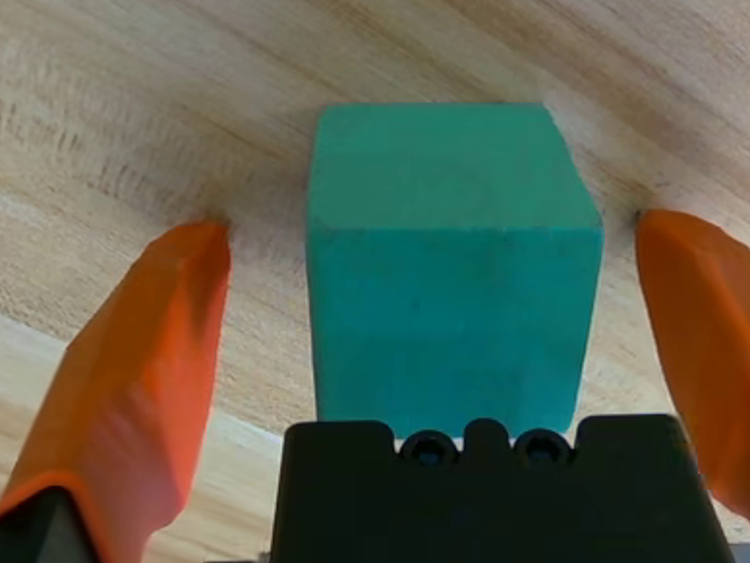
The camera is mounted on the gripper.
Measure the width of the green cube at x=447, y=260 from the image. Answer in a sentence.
Width-wise, the green cube at x=447, y=260 comes in at 38 mm.
